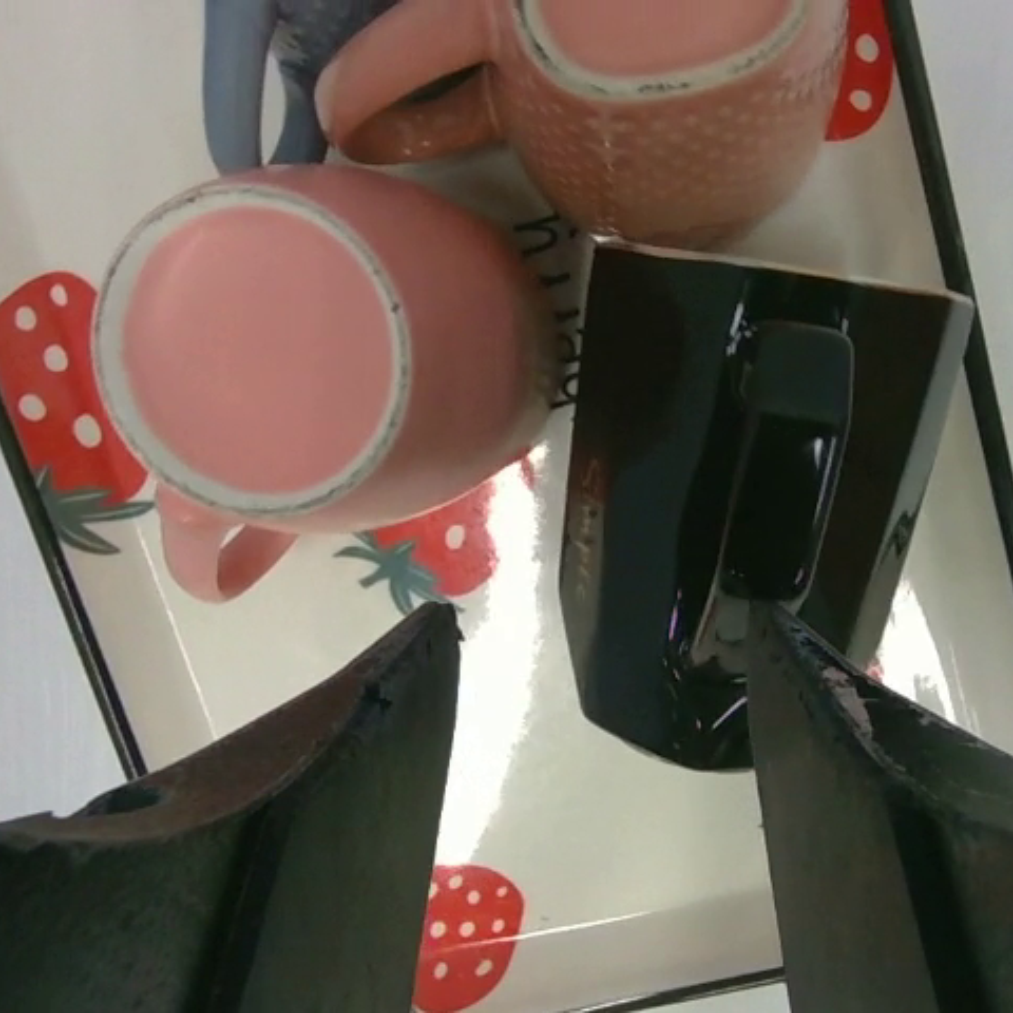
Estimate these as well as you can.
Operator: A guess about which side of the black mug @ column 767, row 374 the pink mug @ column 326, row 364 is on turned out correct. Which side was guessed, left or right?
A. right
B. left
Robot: B.
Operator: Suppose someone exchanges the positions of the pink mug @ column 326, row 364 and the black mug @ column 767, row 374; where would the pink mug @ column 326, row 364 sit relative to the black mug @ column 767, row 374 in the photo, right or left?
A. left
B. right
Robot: B.
